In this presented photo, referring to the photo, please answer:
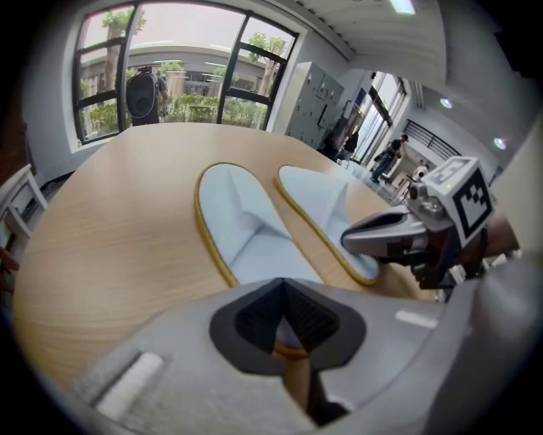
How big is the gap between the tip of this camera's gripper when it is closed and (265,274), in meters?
0.021

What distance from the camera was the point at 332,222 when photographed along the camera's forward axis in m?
0.206

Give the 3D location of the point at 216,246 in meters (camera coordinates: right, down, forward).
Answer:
(-0.061, 0.033, 0.121)

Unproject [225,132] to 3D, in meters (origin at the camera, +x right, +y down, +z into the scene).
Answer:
(-0.206, -0.325, 0.439)

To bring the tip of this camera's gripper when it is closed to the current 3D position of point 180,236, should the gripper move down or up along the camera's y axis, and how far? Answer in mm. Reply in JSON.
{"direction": "up", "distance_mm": 30}

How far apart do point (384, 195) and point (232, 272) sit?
401.2cm

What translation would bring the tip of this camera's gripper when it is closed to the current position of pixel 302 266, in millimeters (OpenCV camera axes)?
(21, 5, 25)

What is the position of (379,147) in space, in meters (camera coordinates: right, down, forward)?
(4.765, -3.105, 4.553)

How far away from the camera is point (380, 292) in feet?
0.435

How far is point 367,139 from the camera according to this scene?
395.4cm

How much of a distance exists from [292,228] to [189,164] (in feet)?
0.755

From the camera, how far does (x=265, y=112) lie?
6.645 ft

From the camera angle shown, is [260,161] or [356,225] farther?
[260,161]

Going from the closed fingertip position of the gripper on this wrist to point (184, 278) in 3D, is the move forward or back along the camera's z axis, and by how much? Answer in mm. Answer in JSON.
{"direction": "back", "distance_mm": 21}

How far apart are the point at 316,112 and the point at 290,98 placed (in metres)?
0.474

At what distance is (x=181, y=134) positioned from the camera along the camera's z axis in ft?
1.071

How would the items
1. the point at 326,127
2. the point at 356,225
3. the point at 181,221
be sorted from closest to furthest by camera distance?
the point at 181,221, the point at 356,225, the point at 326,127

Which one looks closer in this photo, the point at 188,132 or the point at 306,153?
the point at 188,132

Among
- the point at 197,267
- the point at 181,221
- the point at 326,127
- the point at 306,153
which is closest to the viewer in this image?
the point at 197,267

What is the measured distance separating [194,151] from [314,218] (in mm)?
308

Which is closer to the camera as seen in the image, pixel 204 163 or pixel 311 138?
pixel 204 163

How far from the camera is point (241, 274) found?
110mm

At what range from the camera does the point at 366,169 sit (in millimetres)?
4735

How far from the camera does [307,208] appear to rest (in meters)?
0.216

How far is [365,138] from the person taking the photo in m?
3.885

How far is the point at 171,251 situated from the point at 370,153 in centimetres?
683.9

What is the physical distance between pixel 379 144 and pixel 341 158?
3.707 meters
